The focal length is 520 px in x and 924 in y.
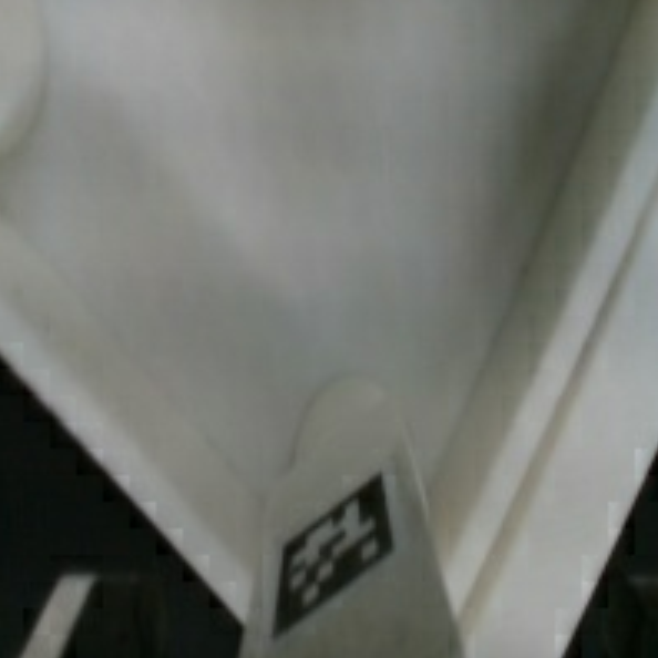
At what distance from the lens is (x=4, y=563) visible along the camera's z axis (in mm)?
152

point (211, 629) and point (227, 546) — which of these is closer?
point (227, 546)

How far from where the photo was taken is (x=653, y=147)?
112 millimetres

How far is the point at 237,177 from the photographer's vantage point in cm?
13.9

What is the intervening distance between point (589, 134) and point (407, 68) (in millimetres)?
47

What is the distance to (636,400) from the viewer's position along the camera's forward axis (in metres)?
0.117

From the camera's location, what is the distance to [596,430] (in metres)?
0.118

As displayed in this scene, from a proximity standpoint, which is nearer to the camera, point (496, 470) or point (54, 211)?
point (496, 470)

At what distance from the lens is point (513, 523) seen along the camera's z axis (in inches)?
4.75

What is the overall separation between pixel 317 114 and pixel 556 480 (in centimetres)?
7.7

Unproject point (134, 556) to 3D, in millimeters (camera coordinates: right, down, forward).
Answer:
(-55, 36, 152)

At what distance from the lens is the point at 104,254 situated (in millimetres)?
141

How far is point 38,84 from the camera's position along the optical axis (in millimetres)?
136

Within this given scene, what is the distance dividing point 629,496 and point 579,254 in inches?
1.34

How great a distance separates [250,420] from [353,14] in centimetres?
6.7

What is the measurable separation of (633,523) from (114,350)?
147 mm

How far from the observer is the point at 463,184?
0.138 metres

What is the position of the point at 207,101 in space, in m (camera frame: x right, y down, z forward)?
(-0.031, -0.033, 0.137)

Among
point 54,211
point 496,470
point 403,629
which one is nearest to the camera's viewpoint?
point 403,629

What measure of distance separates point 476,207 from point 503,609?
0.058 metres

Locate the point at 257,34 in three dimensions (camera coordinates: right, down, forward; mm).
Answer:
(-18, -42, 135)

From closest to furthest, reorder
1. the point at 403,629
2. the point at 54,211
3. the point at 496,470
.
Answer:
the point at 403,629 → the point at 496,470 → the point at 54,211
